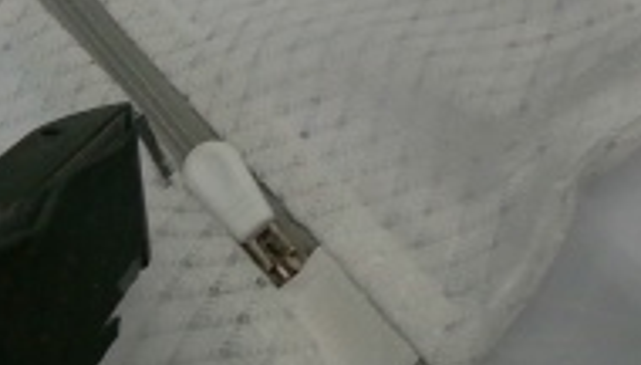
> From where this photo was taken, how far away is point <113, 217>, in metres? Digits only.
0.091
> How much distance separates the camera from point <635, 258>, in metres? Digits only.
0.141
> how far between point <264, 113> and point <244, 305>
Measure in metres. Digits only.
0.038
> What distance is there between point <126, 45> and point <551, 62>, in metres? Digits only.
0.092
